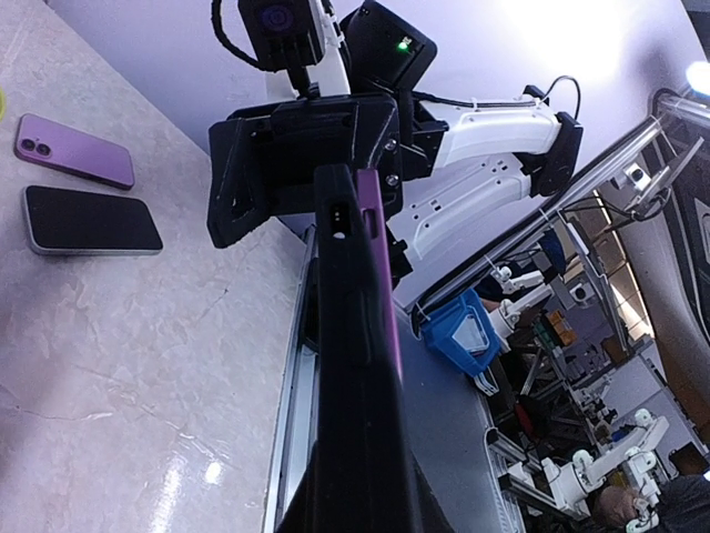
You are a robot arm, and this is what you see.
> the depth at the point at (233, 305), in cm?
41.1 centimetres
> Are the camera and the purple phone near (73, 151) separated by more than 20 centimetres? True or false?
true
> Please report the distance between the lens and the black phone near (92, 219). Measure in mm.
301 millimetres
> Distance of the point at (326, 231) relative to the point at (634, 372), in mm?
3925 millimetres
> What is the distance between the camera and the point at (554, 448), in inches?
112.6 inches
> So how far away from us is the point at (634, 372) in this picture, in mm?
2895 millimetres
